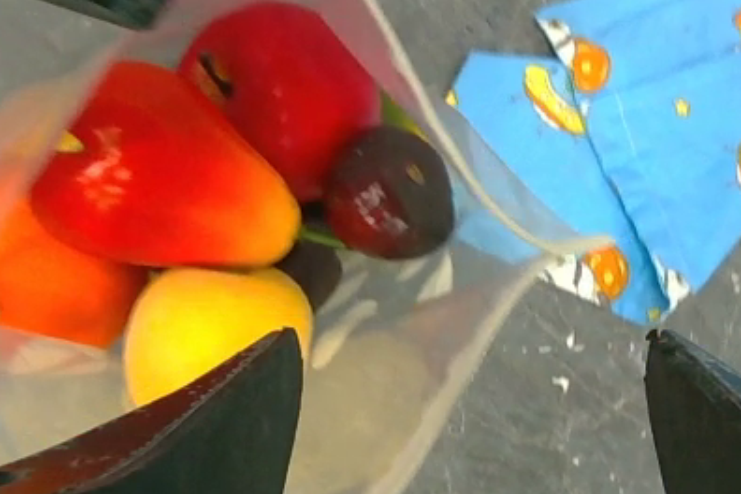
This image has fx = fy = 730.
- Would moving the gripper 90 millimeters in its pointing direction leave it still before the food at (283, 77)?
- Yes
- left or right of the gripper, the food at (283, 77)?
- Pretty sure it's left.
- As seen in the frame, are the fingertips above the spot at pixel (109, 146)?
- No.
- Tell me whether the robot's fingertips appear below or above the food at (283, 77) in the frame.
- In the frame, the robot's fingertips are below the food at (283, 77).
